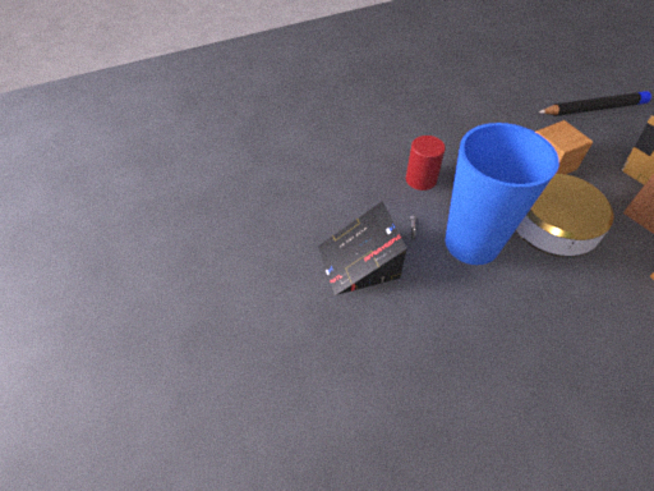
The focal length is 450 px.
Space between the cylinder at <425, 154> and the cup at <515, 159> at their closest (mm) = 49
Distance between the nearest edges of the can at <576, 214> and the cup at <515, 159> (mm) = 17
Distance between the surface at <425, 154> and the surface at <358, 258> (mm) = 133
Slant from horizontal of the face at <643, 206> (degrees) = 90
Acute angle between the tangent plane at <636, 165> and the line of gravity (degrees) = 16
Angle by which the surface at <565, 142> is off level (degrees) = 0
